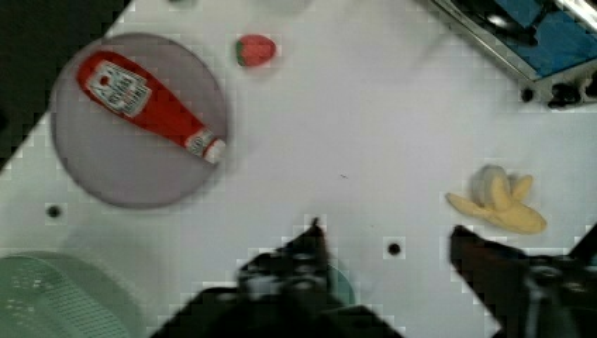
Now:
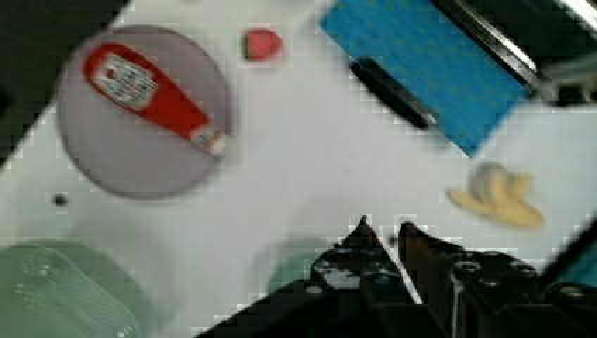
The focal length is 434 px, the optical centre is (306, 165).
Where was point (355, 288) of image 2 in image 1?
on the gripper
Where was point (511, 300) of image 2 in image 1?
on the gripper
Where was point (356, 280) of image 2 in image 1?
on the gripper
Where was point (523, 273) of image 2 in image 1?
on the gripper
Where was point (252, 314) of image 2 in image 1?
on the gripper
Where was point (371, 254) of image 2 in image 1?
on the gripper
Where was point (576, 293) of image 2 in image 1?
on the gripper
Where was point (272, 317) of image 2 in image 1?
on the gripper
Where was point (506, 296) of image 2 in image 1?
on the gripper
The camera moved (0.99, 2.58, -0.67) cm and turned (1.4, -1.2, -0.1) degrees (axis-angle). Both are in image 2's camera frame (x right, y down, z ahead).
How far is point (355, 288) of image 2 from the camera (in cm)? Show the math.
In image 1: it moves with the camera, so can't triangulate
Depth ≈ 11.1 cm
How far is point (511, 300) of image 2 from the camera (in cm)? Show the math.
In image 1: it moves with the camera, so can't triangulate
Depth ≈ 10.3 cm
